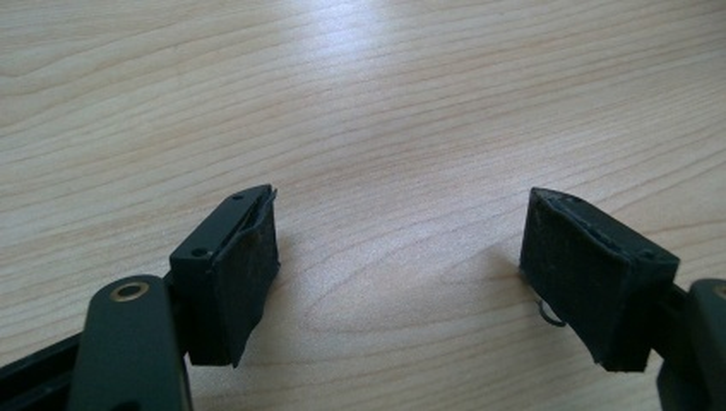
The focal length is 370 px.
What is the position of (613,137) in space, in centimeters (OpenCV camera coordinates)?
(9.0, -2.4, 13.2)

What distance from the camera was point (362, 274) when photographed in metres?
0.11

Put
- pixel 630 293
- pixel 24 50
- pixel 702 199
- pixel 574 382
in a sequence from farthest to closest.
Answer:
pixel 24 50
pixel 702 199
pixel 574 382
pixel 630 293

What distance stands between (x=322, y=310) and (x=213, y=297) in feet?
0.15

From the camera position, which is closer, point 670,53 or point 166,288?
point 166,288

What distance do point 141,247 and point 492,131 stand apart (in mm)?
122

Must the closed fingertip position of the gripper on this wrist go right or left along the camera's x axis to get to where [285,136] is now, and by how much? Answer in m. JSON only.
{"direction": "left", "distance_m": 0.037}

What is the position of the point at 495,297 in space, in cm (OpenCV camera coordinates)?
(3.8, 2.6, 10.6)

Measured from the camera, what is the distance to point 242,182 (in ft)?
0.40

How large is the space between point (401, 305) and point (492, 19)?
0.13m

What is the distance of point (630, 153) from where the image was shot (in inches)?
5.08

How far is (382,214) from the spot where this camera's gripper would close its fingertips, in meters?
0.007

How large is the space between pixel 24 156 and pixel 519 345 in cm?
16.9

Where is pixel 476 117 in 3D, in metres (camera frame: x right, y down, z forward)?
(0.041, -0.032, 0.135)

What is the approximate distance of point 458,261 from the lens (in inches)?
4.37

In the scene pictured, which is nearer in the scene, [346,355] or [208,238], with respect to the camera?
[208,238]

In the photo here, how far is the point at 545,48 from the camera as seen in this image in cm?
15.1

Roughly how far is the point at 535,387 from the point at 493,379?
0.42 inches

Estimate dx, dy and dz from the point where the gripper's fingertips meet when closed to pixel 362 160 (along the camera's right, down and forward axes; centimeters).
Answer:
(-1.0, -1.7, 1.5)

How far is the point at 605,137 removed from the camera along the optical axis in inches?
5.19

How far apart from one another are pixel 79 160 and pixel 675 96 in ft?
0.71

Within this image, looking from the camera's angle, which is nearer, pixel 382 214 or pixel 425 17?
pixel 382 214

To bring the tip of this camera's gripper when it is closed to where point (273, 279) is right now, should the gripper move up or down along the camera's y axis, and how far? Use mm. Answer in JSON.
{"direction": "down", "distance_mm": 19}

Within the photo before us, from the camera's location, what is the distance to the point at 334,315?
0.10 metres

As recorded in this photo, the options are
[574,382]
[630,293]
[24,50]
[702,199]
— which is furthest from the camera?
[24,50]

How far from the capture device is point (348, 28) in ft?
0.51

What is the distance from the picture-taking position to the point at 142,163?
125 millimetres
